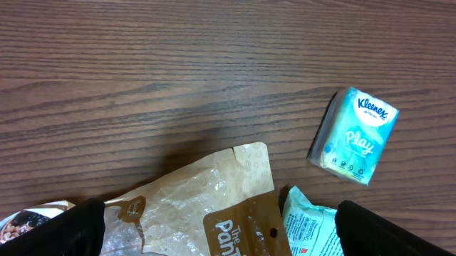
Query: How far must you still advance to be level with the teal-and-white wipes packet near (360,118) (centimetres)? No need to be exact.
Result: 11 cm
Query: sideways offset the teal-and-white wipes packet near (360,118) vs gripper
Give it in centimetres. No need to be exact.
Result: right 11 cm
